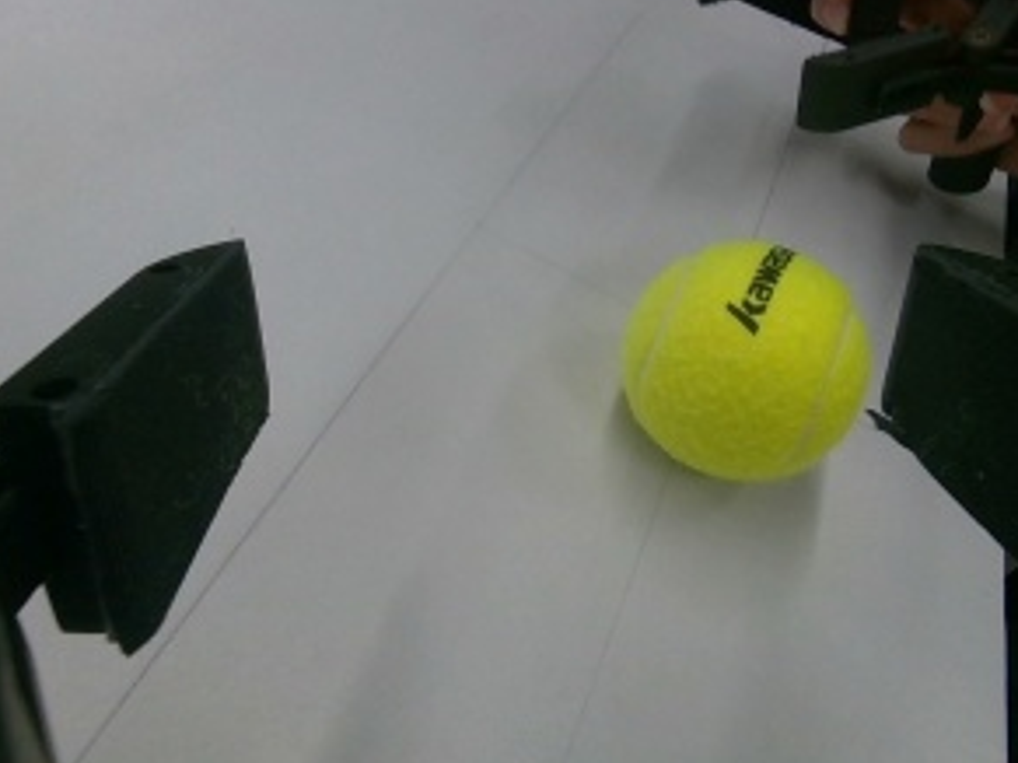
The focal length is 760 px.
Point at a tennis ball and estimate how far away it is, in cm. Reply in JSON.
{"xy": [746, 358], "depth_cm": 18.5}
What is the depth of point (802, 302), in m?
0.190
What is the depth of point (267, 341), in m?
0.219
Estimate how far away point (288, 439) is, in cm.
20.2
